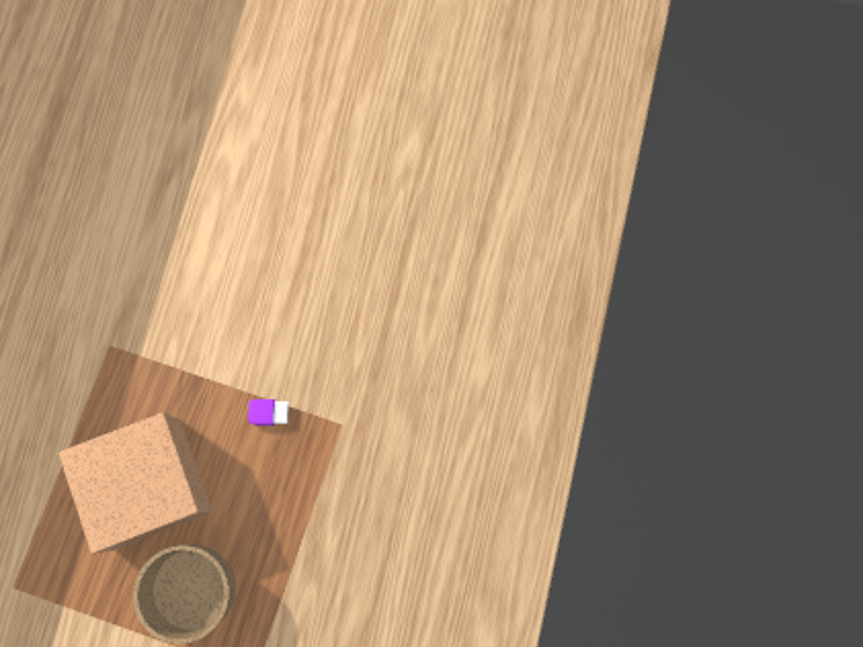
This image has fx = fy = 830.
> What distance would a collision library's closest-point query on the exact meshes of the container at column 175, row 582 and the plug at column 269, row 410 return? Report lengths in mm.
136
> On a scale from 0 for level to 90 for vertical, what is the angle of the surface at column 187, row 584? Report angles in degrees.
0
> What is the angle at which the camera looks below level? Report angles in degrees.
77
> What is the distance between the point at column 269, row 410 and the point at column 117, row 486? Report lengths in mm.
172
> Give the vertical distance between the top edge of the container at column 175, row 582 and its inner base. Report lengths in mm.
52
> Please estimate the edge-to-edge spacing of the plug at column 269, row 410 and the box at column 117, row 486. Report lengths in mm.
69
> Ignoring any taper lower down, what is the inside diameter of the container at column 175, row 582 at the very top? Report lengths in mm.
85
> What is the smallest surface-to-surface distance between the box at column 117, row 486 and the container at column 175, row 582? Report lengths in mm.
21
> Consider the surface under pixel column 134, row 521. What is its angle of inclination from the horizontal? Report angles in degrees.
1
